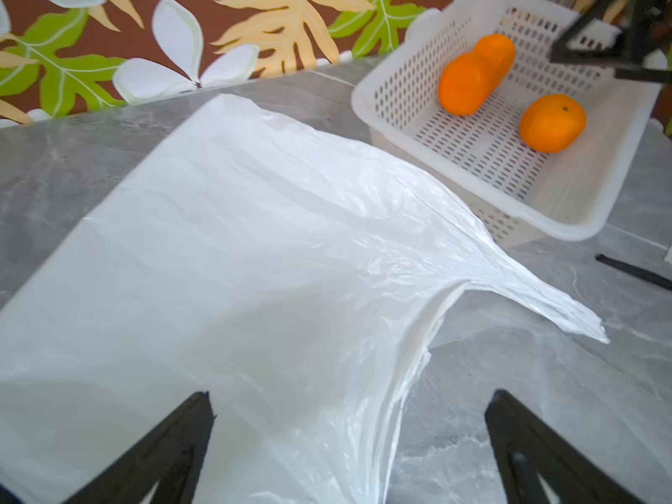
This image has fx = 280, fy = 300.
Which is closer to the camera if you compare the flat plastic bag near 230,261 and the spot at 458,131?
the flat plastic bag near 230,261

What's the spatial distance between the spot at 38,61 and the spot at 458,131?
0.596 meters

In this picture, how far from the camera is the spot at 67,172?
0.391 meters

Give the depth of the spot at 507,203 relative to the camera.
0.245 meters

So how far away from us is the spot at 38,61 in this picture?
0.402 meters

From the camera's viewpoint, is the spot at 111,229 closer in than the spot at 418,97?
yes

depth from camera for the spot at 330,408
0.223 meters

